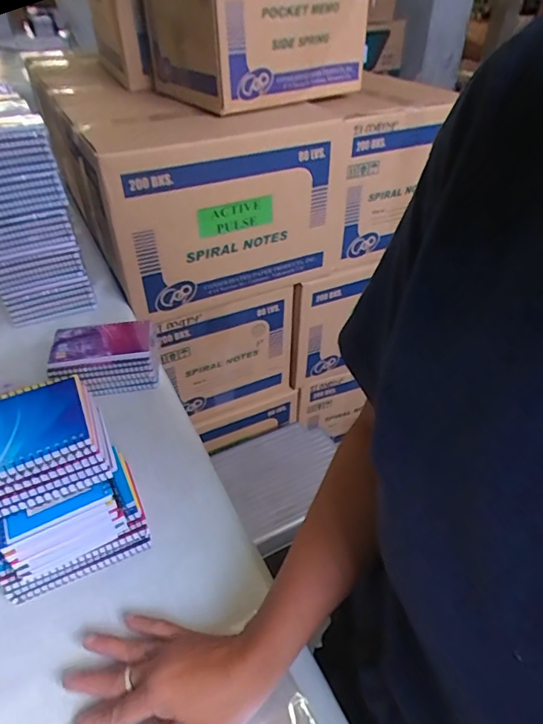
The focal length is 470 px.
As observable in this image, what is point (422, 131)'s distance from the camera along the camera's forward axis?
87.9 centimetres

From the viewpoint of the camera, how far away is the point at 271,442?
3.626 feet

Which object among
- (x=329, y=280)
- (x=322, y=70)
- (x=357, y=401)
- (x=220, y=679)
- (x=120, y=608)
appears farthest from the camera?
(x=357, y=401)

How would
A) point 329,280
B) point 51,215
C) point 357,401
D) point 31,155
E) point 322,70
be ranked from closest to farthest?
point 31,155, point 51,215, point 322,70, point 329,280, point 357,401

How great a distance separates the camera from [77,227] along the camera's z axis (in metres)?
1.067

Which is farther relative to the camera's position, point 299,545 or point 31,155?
point 31,155

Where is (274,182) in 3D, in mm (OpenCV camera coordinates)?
(4, -295, 769)

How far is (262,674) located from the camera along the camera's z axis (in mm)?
336

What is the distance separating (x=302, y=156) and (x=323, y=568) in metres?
0.647

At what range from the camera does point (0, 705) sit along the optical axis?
1.221 feet

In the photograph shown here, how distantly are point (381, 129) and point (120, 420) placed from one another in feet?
2.164

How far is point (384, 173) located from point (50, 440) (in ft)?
2.553

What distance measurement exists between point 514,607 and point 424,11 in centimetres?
262.9

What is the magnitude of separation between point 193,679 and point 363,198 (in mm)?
816

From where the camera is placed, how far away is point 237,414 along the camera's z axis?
3.611 feet

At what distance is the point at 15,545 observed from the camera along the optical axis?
1.191 ft

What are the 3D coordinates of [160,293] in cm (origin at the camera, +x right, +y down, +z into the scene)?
(-19.2, -11.8, 81.0)

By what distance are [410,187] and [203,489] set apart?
740 millimetres

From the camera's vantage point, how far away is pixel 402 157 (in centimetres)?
88.9

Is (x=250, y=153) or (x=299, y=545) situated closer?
(x=299, y=545)

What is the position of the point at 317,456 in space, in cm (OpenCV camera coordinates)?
(10.6, 21.9, 108.3)

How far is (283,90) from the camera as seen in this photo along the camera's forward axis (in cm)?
79.0

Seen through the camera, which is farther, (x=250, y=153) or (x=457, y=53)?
(x=457, y=53)
